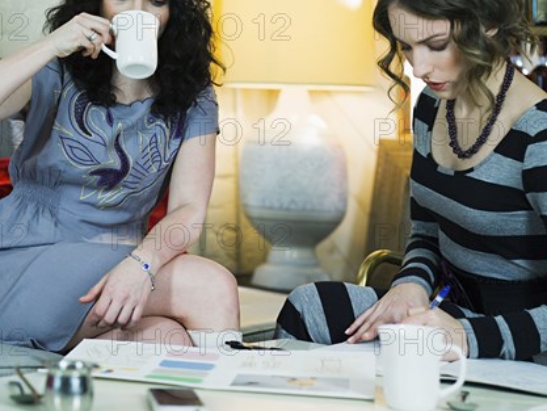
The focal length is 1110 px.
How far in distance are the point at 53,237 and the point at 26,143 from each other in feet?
0.59

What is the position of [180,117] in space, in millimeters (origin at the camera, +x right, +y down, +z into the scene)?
(-171, -161, 2042)

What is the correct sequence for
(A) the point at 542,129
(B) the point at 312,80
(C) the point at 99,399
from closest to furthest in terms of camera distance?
1. (C) the point at 99,399
2. (A) the point at 542,129
3. (B) the point at 312,80

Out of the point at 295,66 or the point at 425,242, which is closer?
the point at 425,242

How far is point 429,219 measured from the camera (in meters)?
2.06

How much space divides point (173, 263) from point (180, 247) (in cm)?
3

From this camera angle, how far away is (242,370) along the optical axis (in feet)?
4.86

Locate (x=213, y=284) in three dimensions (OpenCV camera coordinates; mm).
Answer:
(-103, 134, 1898)

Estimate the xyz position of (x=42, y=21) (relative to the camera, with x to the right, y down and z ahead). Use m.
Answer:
(-0.67, -0.53, 3.21)

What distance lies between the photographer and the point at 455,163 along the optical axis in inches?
75.0

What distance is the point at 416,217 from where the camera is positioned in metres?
2.07

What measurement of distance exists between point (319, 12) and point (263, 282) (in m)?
0.96

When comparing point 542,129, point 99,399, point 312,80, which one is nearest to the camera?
point 99,399

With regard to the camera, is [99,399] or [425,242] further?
[425,242]

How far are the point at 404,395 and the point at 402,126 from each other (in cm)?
264

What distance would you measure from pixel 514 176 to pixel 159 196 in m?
0.68

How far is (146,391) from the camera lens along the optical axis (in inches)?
54.5

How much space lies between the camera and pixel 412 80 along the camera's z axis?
12.9 feet

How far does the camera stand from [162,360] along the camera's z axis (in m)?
1.53

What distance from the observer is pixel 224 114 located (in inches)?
162

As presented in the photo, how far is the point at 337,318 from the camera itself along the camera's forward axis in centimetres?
191

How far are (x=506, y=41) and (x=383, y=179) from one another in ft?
6.54
